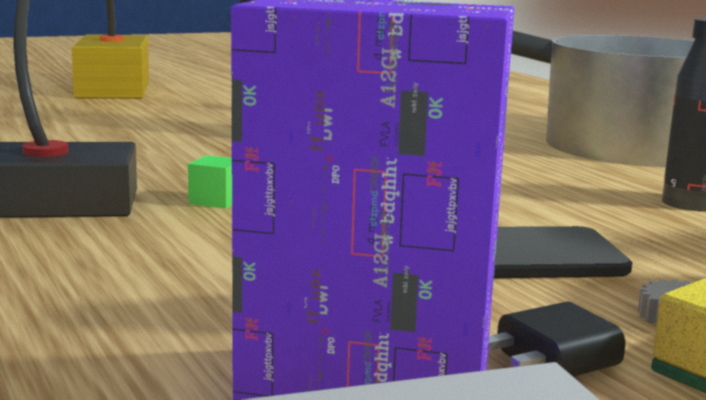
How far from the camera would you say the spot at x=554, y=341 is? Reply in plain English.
The spot at x=554, y=341 appears at a camera distance of 41.3 cm.
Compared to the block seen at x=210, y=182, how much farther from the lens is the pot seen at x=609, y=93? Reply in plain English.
The extra depth of the pot seen at x=609, y=93 over the block seen at x=210, y=182 is 15.7 cm.
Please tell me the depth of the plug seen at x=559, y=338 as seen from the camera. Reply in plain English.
Along the camera's viewing axis, the plug seen at x=559, y=338 is 41.5 cm out.
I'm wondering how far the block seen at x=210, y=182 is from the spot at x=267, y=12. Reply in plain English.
Going straight from the spot at x=267, y=12 to the block seen at x=210, y=182 covers 33.0 cm.
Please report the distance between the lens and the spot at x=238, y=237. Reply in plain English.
Measured from the camera, the spot at x=238, y=237 is 36.4 cm away.
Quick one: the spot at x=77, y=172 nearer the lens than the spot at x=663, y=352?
No
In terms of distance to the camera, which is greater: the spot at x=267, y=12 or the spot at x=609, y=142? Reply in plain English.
From the camera's viewpoint, the farther of the spot at x=267, y=12 and the spot at x=609, y=142 is the spot at x=609, y=142.
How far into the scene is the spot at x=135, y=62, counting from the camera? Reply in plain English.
From the lens, the spot at x=135, y=62 is about 104.2 cm away.
